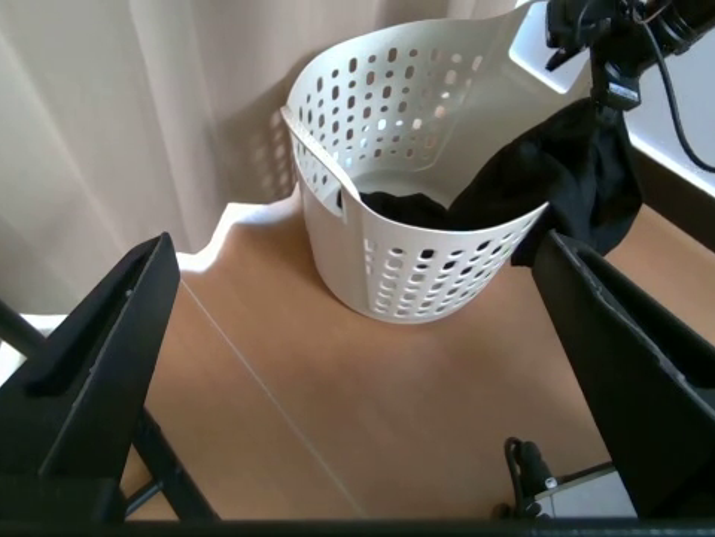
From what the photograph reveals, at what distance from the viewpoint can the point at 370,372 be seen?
768 millimetres

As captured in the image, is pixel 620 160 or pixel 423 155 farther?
pixel 423 155

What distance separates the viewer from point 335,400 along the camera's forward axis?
73.8 centimetres

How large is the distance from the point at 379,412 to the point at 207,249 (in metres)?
0.406

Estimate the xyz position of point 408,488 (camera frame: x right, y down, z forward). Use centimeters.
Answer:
(7.0, 30.5, 68.1)

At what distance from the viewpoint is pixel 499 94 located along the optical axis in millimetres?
768

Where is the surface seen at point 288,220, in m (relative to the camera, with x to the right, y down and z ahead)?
(-0.131, -0.091, 0.914)

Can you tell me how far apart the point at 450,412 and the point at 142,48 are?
0.627m

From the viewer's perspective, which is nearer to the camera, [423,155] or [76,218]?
[76,218]

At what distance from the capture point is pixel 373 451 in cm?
70.4

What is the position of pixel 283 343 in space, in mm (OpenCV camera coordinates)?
(-119, 121, 780)

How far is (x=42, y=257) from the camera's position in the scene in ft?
1.942

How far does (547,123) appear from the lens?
2.092 feet

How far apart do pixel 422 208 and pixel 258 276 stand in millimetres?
325

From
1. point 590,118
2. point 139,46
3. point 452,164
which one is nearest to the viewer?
point 139,46

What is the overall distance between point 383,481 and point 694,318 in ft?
2.015

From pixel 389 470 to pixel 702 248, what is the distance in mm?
737

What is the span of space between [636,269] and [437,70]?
515mm

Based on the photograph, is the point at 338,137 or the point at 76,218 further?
the point at 338,137

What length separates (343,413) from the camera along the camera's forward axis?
2.388ft

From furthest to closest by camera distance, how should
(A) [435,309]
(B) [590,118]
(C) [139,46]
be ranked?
(A) [435,309]
(B) [590,118]
(C) [139,46]

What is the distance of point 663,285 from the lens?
35.66 inches

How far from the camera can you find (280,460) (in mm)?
683
